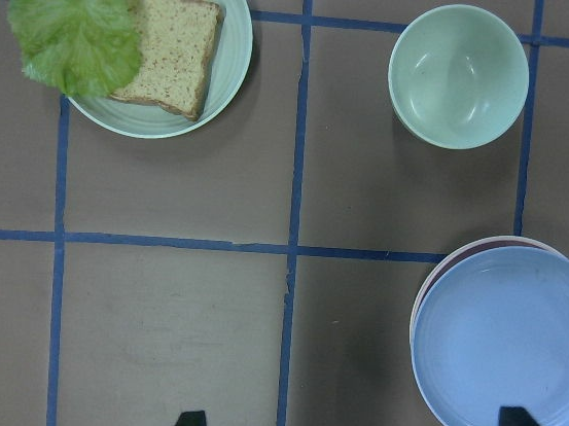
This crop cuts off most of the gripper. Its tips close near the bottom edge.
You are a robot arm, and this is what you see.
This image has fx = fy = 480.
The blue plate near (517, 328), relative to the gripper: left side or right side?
right
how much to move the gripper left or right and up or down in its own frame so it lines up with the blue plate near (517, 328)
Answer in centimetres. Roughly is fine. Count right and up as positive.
21, -7
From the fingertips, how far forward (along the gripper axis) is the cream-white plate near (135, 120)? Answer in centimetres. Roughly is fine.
34
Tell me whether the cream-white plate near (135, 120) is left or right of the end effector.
left
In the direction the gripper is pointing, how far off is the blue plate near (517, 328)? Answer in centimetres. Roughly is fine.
35
